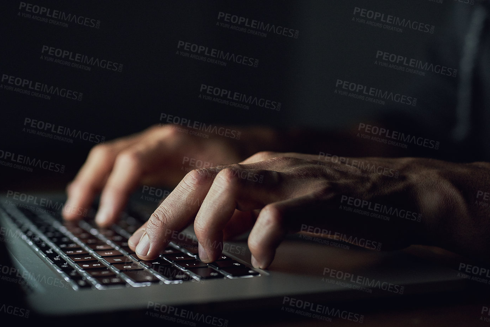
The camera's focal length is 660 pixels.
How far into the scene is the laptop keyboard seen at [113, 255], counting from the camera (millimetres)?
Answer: 364 millimetres
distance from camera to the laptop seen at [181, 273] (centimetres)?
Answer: 33.2 centimetres
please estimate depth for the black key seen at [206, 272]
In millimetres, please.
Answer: 333 millimetres
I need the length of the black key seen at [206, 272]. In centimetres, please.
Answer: 1.9 centimetres
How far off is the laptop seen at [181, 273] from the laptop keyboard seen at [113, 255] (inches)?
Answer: 1.9 inches
